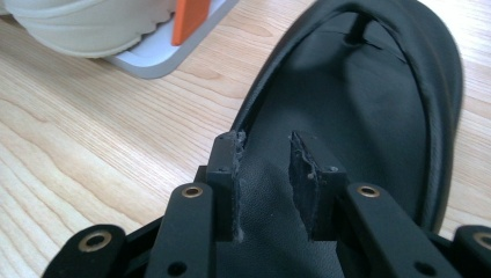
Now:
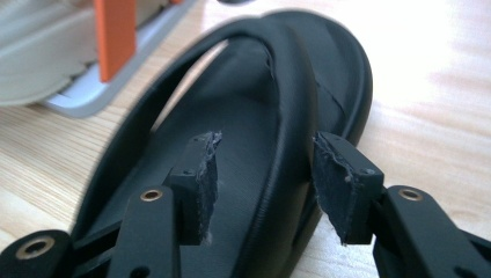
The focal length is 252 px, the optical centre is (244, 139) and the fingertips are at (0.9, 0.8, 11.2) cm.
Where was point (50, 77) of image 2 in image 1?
[125, 32]
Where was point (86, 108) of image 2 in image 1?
[155, 70]
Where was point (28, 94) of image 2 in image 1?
[103, 48]
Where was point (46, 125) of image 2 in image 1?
[112, 82]
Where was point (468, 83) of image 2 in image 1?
out of view
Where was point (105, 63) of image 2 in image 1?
[181, 26]
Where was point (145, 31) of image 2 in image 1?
out of view
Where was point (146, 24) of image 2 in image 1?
out of view
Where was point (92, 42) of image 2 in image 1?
[166, 2]
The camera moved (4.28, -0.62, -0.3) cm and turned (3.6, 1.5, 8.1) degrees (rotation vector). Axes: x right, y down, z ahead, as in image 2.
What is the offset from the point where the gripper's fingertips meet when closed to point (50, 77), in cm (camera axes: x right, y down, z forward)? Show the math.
In image 1: (125, 32)
Lens distortion: small
With the camera's turn undone = (125, 32) rotated by (-3.6, -1.5, -8.1) degrees = (107, 67)
Disparity in x = 107 − 50 = 57 px
Pixels from centre = 107 − 244 = -137 px
Depth = (focal length × move right − pixels from centre × move ahead) / disparity = (252 × 4.28 − (-137) × (-0.3)) / 57 = (1078.56 − 41.1) / 57 = 1037.46 / 57 = 18.2 cm
Right of the camera ≈ -14.2 cm
Down from the camera ≈ -4.6 cm
Offset = (right, down, depth) − fingertips = (-14.2, -4.6, 18.2) − (0.9, 0.8, 11.2) = (-15.1, -5.4, 7.0) cm
Between the fingers? no
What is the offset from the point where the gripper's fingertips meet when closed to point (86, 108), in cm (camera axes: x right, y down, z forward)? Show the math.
In image 1: (155, 70)
Lens distortion: small
With the camera's turn undone = (155, 70) rotated by (-3.6, -1.5, -8.1) degrees = (141, 100)
Disparity in x = 141 − 86 = 55 px
Pixels from centre = 141 − 244 = -103 px
Depth = (focal length × move right − pixels from centre × move ahead) / disparity = (252 × 4.28 − (-103) × (-0.3)) / 55 = (1078.56 − 30.9) / 55 = 1047.66 / 55 = 19.0 cm
Right of the camera = (x − centre x) × depth / focal length = (86 − 244) × 19.0 / 252 = -11.9 cm
Down from the camera = (y − centre y) × depth / focal length = (108 − 139) × 19.0 / 252 = -2.3 cm
Offset = (right, down, depth) − fingertips = (-11.9, -2.3, 19.0) − (0.9, 0.8, 11.2) = (-12.8, -3.1, 7.8) cm
Between the fingers? no
